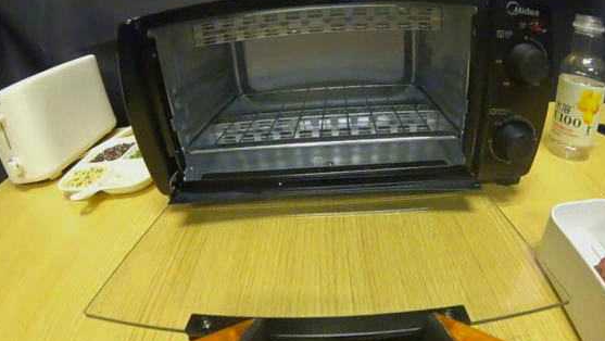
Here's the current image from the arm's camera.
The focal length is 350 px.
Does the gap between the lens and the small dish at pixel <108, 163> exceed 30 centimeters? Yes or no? Yes
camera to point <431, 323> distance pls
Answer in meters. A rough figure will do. 0.13 meters
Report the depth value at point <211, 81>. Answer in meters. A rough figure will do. 0.36 meters
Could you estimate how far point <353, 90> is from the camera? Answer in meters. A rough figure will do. 0.44 meters
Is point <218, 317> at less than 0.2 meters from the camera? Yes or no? Yes
